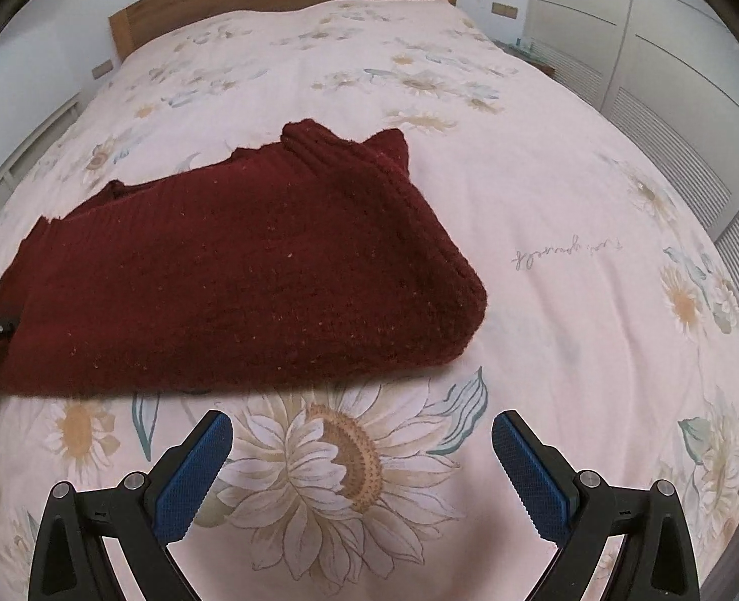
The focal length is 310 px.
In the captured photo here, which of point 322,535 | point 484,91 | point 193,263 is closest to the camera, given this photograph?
point 322,535

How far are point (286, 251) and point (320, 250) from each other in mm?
21

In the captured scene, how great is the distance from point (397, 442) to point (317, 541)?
0.07 metres

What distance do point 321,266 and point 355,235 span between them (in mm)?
27

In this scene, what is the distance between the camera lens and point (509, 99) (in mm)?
383

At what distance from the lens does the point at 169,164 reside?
0.29 m

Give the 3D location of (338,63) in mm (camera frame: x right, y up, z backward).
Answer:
(-57, 457, -471)

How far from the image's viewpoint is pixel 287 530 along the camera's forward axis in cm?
12.0

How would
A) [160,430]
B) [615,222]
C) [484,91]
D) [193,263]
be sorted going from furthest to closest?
[484,91]
[615,222]
[193,263]
[160,430]

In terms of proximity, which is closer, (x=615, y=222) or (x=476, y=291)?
(x=476, y=291)

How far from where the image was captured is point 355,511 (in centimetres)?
12.6

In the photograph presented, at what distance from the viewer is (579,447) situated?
135 mm

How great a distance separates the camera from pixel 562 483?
0.06m

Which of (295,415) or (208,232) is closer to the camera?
(295,415)

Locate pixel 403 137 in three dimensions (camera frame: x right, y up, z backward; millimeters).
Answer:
(27, 131, -225)

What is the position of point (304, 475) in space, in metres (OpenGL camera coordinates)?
(-0.033, -0.087, -0.136)

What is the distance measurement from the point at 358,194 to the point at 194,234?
0.370ft

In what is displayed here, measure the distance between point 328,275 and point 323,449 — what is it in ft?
0.30

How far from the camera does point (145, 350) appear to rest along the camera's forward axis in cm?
14.8

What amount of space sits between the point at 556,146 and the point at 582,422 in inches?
12.88

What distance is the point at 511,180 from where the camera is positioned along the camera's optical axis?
0.25 metres

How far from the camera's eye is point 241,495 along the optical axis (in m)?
0.13

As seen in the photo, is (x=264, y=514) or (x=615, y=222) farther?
(x=615, y=222)
